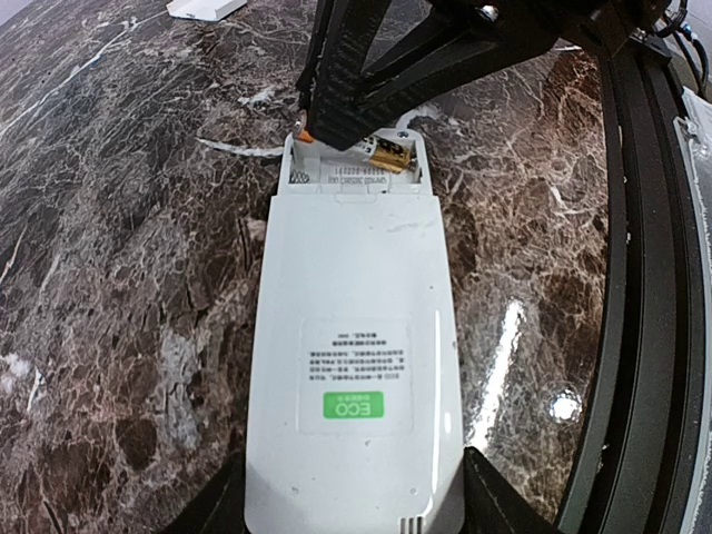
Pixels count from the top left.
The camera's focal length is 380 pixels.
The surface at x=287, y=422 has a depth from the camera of 3.5 in.
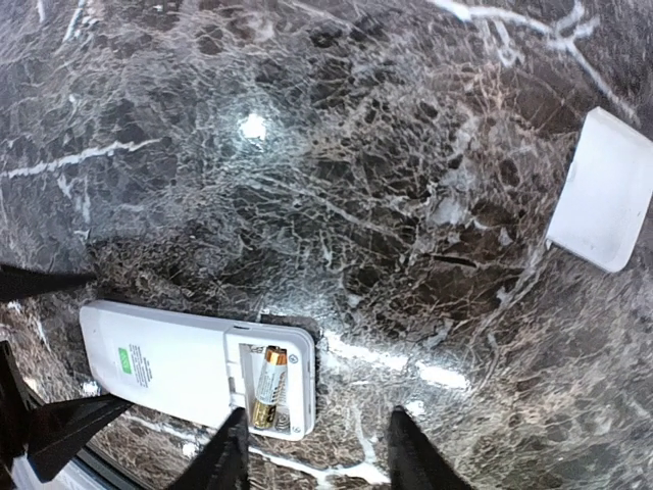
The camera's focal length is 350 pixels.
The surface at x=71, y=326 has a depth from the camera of 7.7 in.
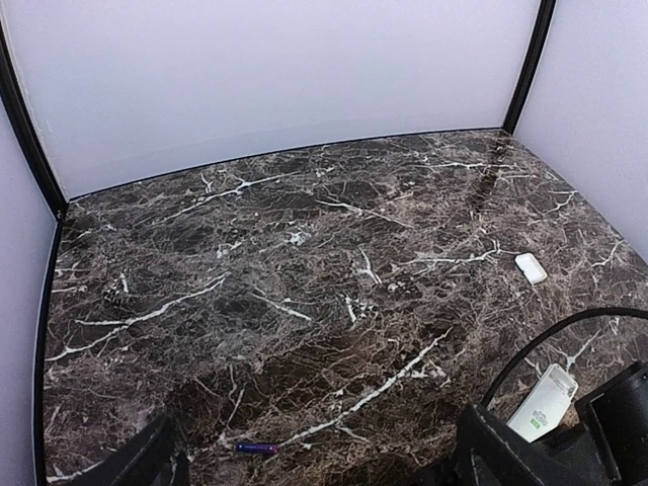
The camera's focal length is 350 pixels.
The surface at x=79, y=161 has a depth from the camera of 21.7 in.
